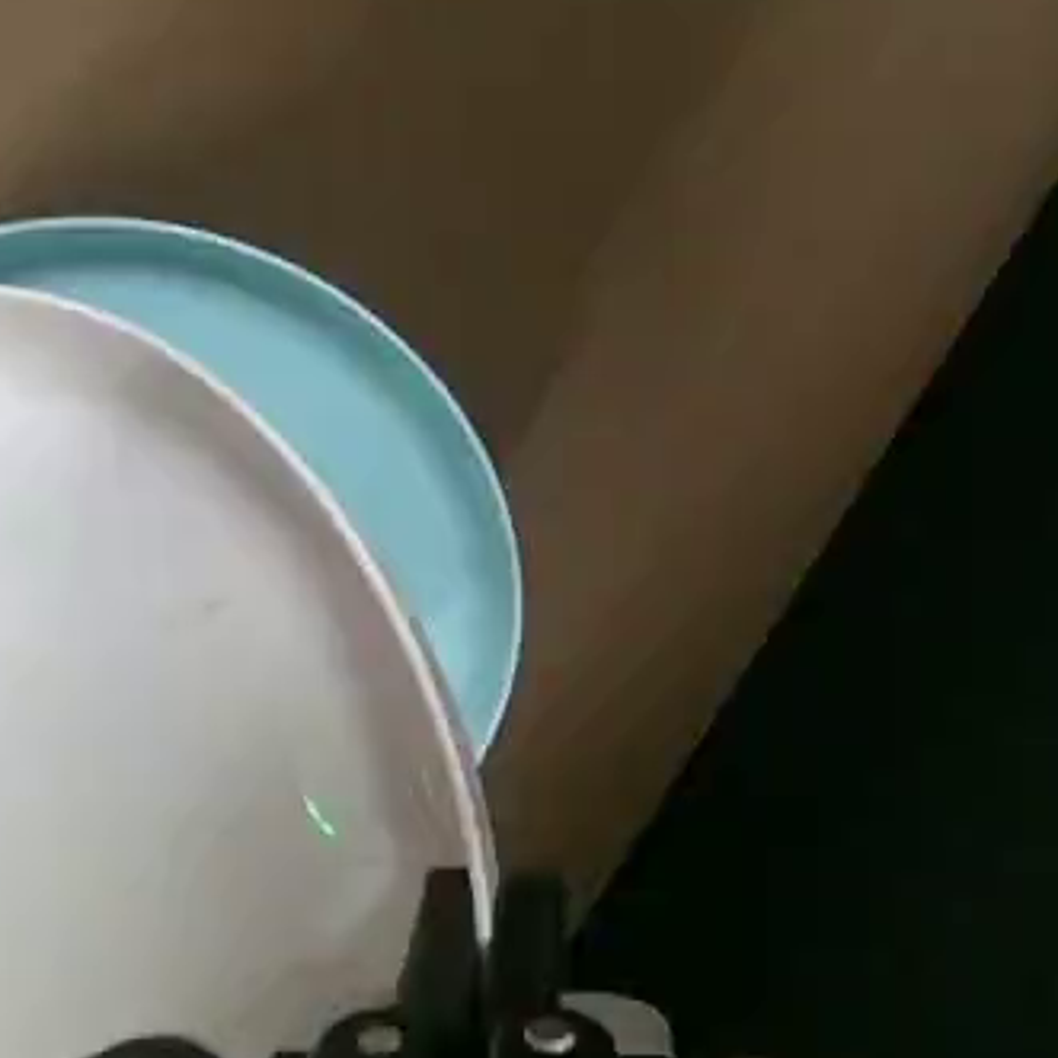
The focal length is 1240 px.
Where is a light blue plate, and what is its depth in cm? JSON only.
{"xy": [311, 359], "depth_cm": 27.5}
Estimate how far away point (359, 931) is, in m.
0.16
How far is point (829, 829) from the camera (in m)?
0.65
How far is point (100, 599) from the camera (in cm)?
17.2
